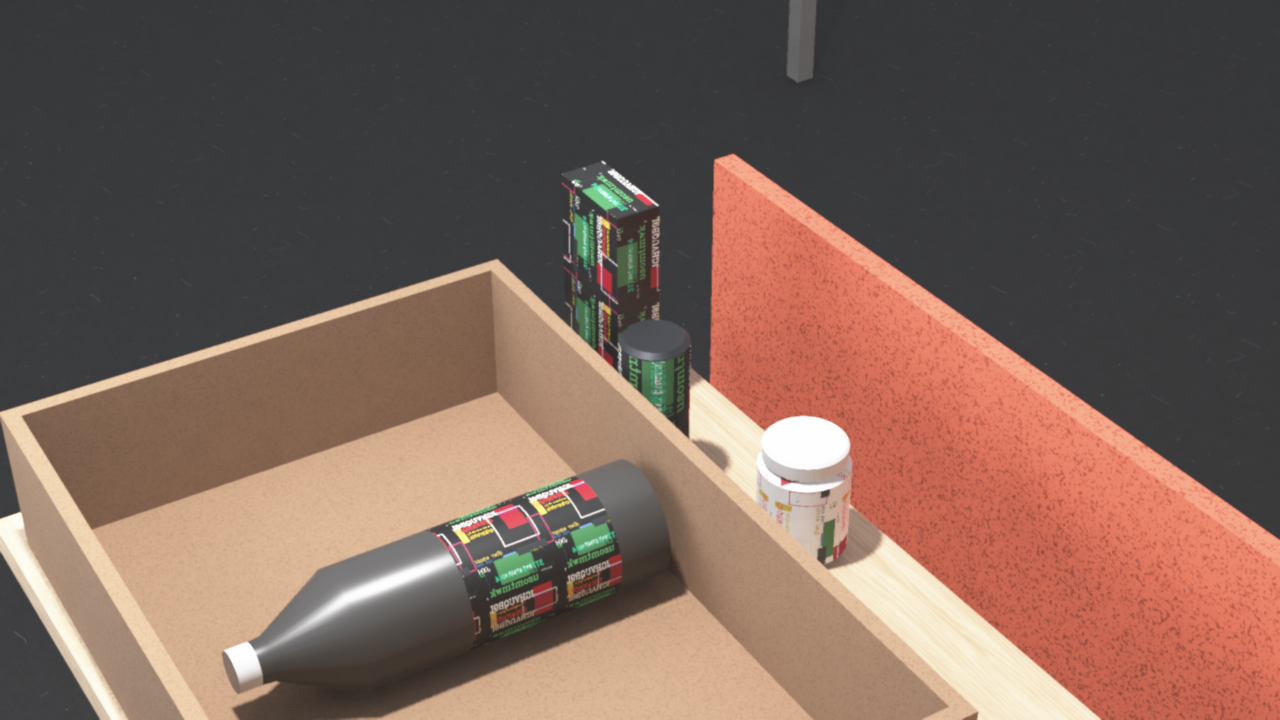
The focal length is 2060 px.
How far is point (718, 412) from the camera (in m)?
1.666
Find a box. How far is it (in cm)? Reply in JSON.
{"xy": [608, 256], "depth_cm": 157.9}
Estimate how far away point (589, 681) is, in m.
1.401
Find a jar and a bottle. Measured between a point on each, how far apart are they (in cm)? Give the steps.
Jar: pixel (807, 483), depth ≈ 145.7 cm
Bottle: pixel (462, 584), depth ≈ 137.2 cm
Offset across the image ≈ 24.5 cm
Depth offset = 145.7 − 137.2 = 8.5 cm
Total distance = √(offset across the image² + depth offset²) = √(24.5² + 8.5²) = 25.9 cm
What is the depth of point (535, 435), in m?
1.636
